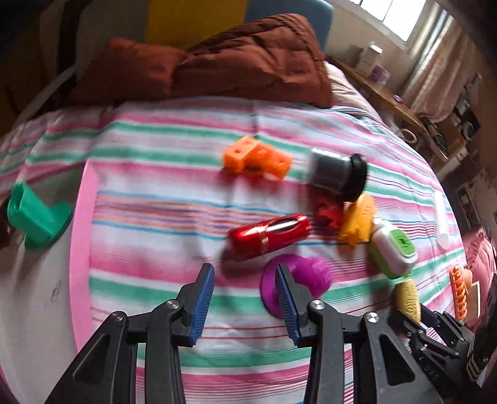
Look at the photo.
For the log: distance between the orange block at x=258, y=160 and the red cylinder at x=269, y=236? 82 mm
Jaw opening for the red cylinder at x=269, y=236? 24 mm
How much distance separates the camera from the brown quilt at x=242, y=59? 213 mm
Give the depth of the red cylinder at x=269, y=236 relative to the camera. 140 mm
